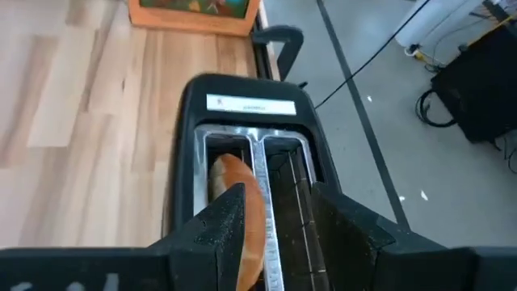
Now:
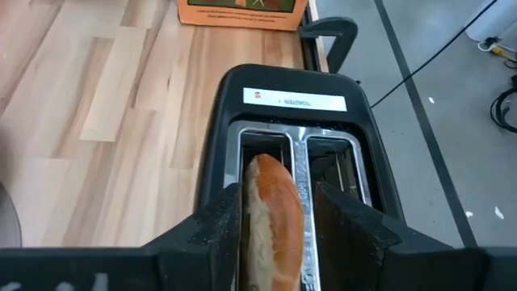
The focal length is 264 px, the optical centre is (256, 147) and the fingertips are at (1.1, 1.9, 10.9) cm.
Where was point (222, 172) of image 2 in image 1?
[192, 172]
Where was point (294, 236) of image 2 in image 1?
[258, 222]
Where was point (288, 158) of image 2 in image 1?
[249, 156]
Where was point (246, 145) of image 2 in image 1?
[210, 146]
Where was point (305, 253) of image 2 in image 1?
[268, 236]
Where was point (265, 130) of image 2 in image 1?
[227, 133]
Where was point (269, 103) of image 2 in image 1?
[230, 109]
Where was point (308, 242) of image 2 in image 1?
[269, 226]
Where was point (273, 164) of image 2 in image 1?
[237, 163]
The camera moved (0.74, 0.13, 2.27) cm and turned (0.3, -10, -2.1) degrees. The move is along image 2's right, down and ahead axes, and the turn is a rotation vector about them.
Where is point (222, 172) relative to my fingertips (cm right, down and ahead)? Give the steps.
In image 1: (192, 172)
Lens distortion: small
Without the rotation = (192, 172) rotated by (-0.3, 10, 2.1) degrees = (238, 171)
Disparity in x = 238 − 222 = 16 px
Pixels from centre = 238 − 256 = -18 px
Depth = (focal length × move right − pixels from centre × move ahead) ÷ disparity = (264 × 0.74 − (-18) × 2.27) ÷ 16 = (195.36 − (-40.86)) ÷ 16 = 236.22 ÷ 16 = 14.8 cm
Right of the camera = (x − centre x) × depth ÷ focal length = (222 − 256) × 14.8 ÷ 264 = -1.9 cm
Down from the camera = (y − centre y) × depth ÷ focal length = (172 − 147) × 14.8 ÷ 264 = 1.4 cm
From the fingertips = (right, down, depth) − fingertips = (-1.9, 1.4, 14.8) − (1.1, 1.9, 10.9) = (-3.0, -0.5, 3.9) cm
Is that point where the fingertips would close? no
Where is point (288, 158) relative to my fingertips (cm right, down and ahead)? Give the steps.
In image 1: (249, 156)
Lens distortion: small
Without the rotation = (249, 156) rotated by (-0.3, 10, 2.1) degrees = (295, 158)
Disparity in x = 295 − 288 = 7 px, too small to triangulate
Depth by eye ≈ 16.8 cm
Right of the camera = (x − centre x) × depth ÷ focal length = (288 − 256) × 16.8 ÷ 264 = 2.0 cm
Down from the camera = (y − centre y) × depth ÷ focal length = (158 − 147) × 16.8 ÷ 264 = 0.7 cm
From the fingertips = (right, down, depth) − fingertips = (2.0, 0.7, 16.8) − (1.1, 1.9, 10.9) = (0.9, -1.2, 5.9) cm
Is that point where the fingertips would close? no
